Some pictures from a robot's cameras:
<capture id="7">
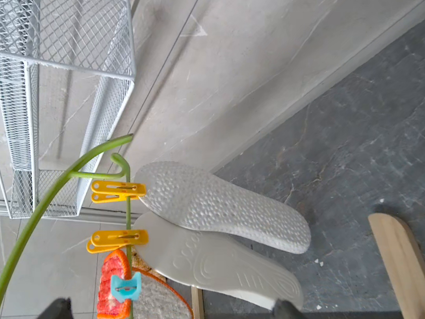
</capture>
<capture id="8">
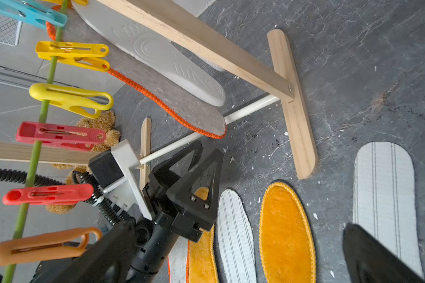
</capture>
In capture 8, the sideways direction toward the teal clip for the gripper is left.
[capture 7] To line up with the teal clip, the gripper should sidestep left.
